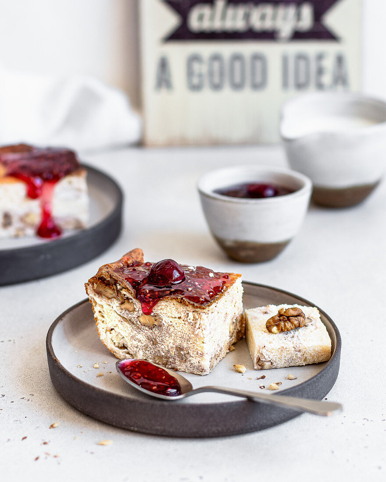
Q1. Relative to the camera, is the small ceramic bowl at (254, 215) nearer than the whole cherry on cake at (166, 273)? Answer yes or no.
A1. no

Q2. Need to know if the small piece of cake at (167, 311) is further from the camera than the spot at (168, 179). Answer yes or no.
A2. no

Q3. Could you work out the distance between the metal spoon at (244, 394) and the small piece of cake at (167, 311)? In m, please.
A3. Somewhere around 0.084m.

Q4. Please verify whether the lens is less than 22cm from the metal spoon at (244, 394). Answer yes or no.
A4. no

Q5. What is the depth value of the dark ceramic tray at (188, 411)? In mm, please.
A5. That's 519mm.

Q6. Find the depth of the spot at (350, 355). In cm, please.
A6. 61.8cm from the camera.

